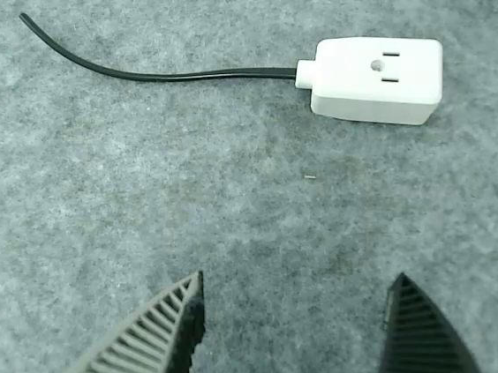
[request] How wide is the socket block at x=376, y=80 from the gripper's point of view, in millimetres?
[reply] 33 millimetres.
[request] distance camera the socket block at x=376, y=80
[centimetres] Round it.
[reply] 16 centimetres.
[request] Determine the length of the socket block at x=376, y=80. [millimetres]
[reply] 56 millimetres.
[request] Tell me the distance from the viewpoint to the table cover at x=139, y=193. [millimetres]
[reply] 164 millimetres.
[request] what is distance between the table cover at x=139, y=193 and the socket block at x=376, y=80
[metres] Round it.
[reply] 0.10 metres.
